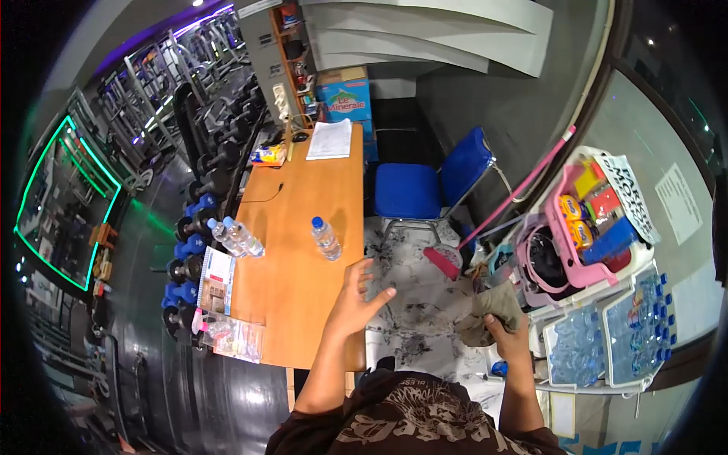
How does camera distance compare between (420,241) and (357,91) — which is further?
(420,241)

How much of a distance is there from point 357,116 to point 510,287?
1.728m

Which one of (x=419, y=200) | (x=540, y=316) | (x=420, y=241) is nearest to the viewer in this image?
(x=540, y=316)

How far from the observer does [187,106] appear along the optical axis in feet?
3.970

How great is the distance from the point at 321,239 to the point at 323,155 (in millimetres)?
625

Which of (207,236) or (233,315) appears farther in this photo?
(207,236)

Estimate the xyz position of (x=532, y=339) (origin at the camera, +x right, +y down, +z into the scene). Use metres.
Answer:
(0.738, 0.513, 0.818)

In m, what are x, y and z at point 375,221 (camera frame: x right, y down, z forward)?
(0.006, -0.070, 2.115)

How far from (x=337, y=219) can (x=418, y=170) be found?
0.726m

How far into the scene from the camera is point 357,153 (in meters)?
1.143

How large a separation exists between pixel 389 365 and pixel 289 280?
0.970 meters

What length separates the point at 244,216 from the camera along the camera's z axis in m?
0.989

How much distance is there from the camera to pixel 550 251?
0.807m

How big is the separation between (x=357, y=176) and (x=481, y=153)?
643 millimetres

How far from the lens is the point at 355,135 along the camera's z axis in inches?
48.05

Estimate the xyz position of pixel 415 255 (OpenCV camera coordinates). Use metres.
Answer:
(0.296, 0.191, 1.697)

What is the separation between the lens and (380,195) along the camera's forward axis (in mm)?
1424

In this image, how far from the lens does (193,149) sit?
134.7 centimetres

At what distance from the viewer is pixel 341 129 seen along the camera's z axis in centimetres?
125.5

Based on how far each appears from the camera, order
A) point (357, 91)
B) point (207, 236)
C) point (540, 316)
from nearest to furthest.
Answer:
point (540, 316)
point (207, 236)
point (357, 91)

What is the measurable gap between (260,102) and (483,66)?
1615 millimetres

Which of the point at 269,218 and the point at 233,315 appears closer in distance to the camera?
the point at 233,315

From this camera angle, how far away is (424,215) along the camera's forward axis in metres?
1.303
